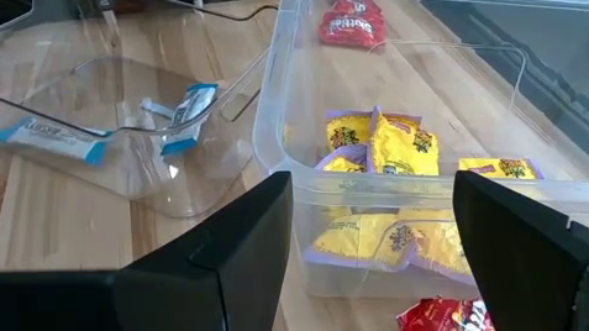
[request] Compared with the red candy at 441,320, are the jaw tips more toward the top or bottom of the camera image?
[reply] The jaw tips are nearer the top of the camera image than the red candy at 441,320.
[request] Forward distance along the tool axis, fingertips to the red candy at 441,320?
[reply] Depth-wise, along the approach, the red candy at 441,320 lies in front of the fingers by 89 mm.
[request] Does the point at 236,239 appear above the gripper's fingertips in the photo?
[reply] No.
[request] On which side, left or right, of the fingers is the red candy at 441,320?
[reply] Relative to the end effector, the red candy at 441,320 falls on the right.
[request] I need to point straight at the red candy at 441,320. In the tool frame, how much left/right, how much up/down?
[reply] The sideways and vertical offset from the gripper's axis to the red candy at 441,320 is 50 mm right and 146 mm down.
